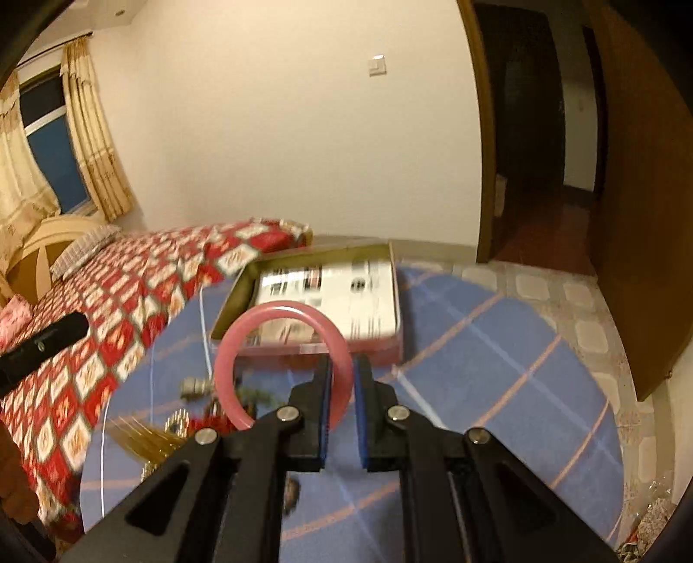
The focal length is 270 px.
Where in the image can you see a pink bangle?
(277, 347)

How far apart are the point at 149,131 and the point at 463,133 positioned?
240.6cm

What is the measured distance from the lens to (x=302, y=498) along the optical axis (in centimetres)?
15.9

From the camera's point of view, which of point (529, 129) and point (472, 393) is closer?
point (472, 393)

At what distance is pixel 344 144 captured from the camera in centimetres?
119.6

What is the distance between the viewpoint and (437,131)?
3.200 feet

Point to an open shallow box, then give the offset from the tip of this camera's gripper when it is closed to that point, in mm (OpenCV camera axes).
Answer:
(329,294), offset (-12, -38, 208)

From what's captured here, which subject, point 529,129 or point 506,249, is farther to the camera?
point 529,129

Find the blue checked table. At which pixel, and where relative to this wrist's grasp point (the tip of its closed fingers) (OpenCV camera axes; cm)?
[497,367], offset (14.6, 2.9, 7.7)

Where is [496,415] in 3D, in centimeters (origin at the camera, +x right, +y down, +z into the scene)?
(13.0, 9.9, 17.5)

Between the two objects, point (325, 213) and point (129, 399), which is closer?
point (129, 399)

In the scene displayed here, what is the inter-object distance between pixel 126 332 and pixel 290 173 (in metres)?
1.32

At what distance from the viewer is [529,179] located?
1.94 meters

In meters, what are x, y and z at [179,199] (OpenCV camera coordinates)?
(-1.412, -0.857, 1.943)

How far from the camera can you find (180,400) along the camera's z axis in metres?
0.25

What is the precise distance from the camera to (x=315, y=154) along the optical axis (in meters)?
1.29

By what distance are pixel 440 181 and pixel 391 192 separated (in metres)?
0.27

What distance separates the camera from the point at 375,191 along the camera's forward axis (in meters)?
1.31

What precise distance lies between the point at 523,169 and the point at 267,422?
289.6 centimetres

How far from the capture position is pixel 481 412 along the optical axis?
0.596 ft
